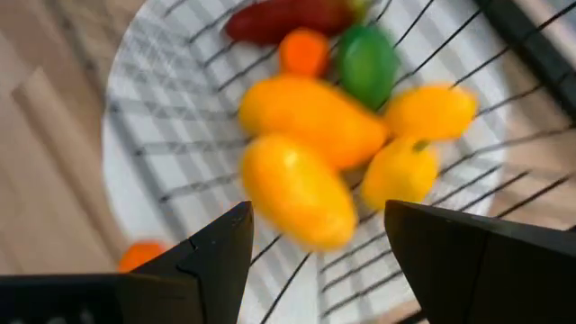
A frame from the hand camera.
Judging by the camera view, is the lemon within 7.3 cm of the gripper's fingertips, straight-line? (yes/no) No.
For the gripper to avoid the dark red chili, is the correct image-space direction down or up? down
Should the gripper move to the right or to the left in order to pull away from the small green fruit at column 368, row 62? left
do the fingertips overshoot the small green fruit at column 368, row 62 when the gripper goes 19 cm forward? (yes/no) Yes.
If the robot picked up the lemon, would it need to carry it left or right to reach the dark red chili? left
